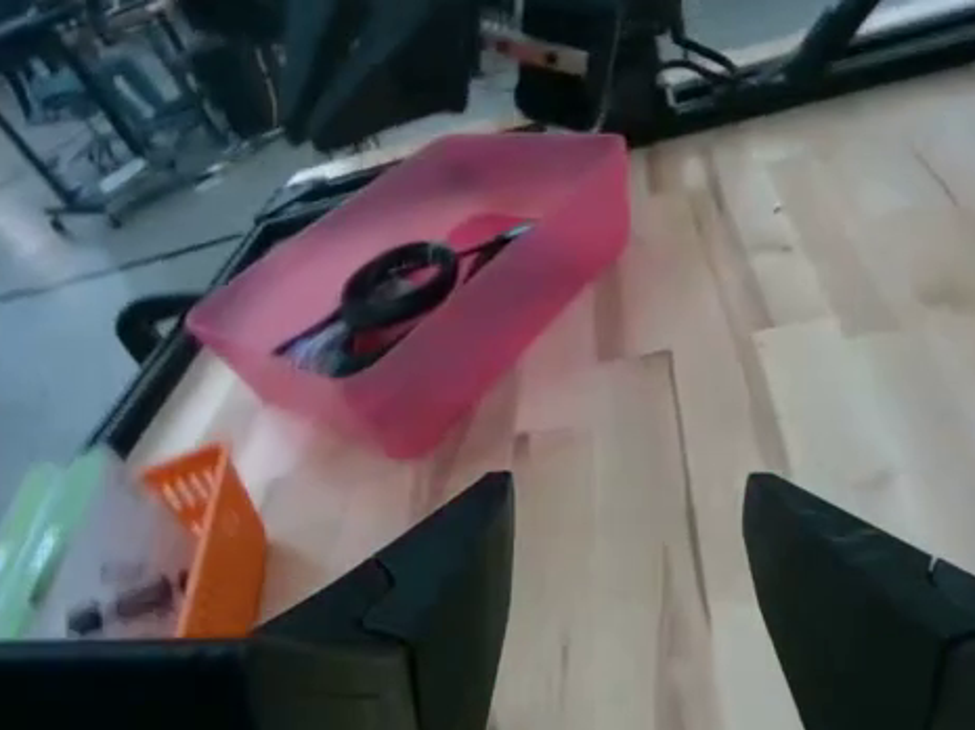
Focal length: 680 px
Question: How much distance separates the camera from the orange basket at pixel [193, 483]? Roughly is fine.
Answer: Around 34 centimetres

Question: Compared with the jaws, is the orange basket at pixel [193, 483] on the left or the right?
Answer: Left

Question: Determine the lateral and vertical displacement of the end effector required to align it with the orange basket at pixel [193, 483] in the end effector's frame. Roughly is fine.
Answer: 20 centimetres to the left, then 11 centimetres down

